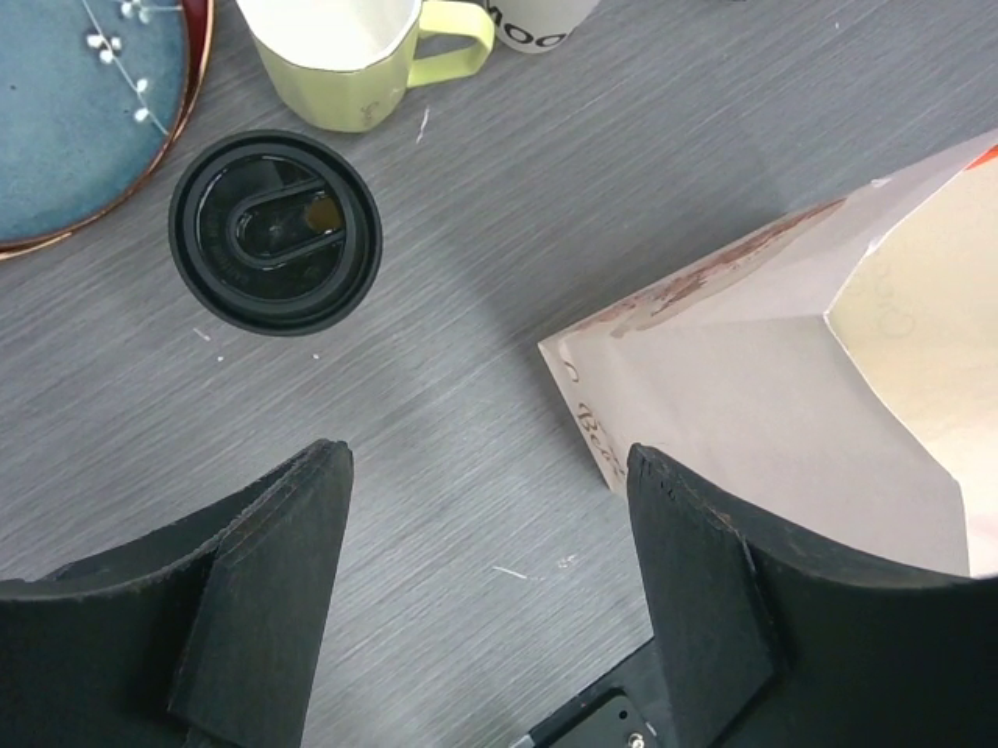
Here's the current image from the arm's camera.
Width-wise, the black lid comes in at 87 mm.
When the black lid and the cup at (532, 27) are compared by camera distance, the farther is the cup.
